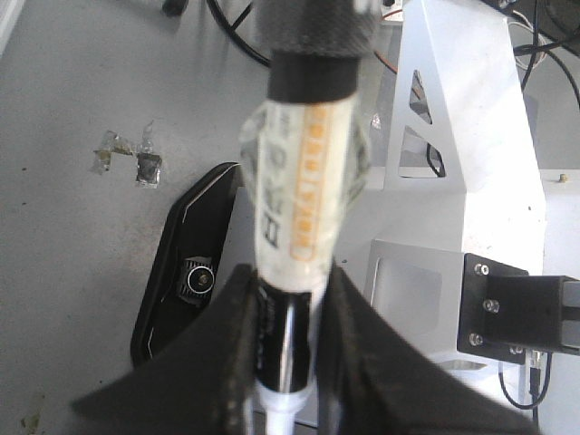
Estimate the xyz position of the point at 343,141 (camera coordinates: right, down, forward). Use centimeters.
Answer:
(1.0, -1.0, 8.2)

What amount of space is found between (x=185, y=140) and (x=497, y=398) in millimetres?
782

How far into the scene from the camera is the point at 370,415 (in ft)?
0.21

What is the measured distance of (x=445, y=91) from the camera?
415 millimetres

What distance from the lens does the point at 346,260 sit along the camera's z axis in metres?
0.58

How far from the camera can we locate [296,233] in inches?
3.52

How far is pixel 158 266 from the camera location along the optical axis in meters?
0.92

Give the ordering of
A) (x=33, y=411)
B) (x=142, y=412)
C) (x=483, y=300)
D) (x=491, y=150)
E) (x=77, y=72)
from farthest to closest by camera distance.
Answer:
1. (x=77, y=72)
2. (x=33, y=411)
3. (x=491, y=150)
4. (x=483, y=300)
5. (x=142, y=412)

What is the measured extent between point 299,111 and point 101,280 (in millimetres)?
912

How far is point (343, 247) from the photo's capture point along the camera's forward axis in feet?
1.94

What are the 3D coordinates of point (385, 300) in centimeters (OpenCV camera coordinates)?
(10.9, 11.8, 51.2)

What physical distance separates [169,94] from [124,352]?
0.55 m

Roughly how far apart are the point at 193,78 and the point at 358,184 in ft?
3.23

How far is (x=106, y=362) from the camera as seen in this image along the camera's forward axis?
2.837 feet

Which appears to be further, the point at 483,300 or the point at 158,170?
the point at 158,170

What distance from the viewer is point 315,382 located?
0.375 feet

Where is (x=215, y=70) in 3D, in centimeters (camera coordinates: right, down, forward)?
(-17.6, -29.7, 103.9)

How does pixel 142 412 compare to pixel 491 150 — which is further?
pixel 491 150

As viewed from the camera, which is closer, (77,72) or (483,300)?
(483,300)

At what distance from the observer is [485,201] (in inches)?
19.19

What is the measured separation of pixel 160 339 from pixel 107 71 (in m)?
0.56

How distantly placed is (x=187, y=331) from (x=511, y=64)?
458 millimetres

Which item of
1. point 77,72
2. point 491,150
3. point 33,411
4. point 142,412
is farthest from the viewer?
point 77,72
